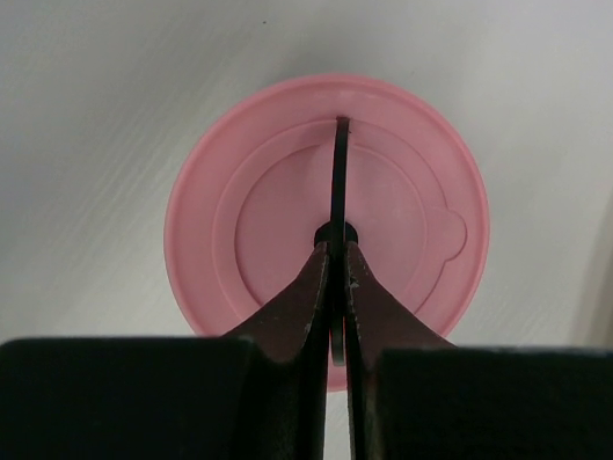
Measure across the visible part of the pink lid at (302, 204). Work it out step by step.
Actual size ≈ 11.3 cm
Endpoints: (169, 204), (486, 205)
Size in the image = √((486 - 169)² + (205 - 204)²) = 317 px
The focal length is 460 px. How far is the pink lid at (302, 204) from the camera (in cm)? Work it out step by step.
Distance from the camera = focal length · actual size / size in the image = 460 · 11.3 / 317 = 16.4 cm
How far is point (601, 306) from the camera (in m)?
0.285
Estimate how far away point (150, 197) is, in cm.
24.3
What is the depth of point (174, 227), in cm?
15.4
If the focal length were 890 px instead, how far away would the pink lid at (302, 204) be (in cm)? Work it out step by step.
Distance from the camera = focal length · actual size / size in the image = 890 · 11.3 / 317 = 31.7 cm
